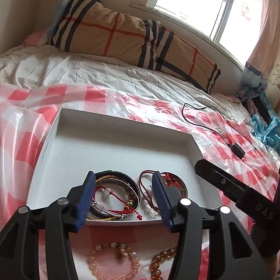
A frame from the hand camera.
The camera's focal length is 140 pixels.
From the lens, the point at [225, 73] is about 40 inches away.
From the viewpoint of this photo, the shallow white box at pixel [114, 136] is 10 inches away.
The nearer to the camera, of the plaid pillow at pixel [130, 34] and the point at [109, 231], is the point at [109, 231].
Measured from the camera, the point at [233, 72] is 40 inches away.
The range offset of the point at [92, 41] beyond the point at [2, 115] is 17 inches.
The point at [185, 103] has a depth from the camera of 23 inches.
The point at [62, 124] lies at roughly 9 inches from the camera.
